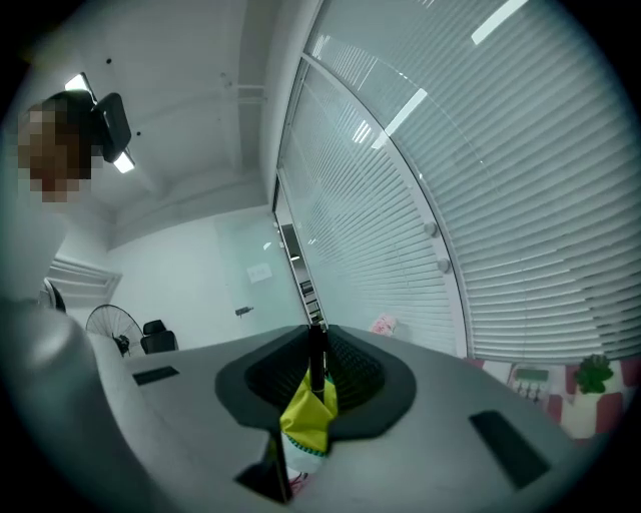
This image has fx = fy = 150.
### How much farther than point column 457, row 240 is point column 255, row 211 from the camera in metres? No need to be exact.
Roughly 1.9 m.

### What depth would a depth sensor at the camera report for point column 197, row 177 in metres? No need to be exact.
Looks like 2.1 m.

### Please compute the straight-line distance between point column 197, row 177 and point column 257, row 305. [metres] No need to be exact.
About 2.4 m apart.

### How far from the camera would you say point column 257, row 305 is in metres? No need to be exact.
Roughly 1.9 m from the viewpoint.

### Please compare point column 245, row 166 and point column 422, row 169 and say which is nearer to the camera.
It's point column 422, row 169.

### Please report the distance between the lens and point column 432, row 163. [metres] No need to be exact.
Point column 432, row 163 sits about 0.3 m away.

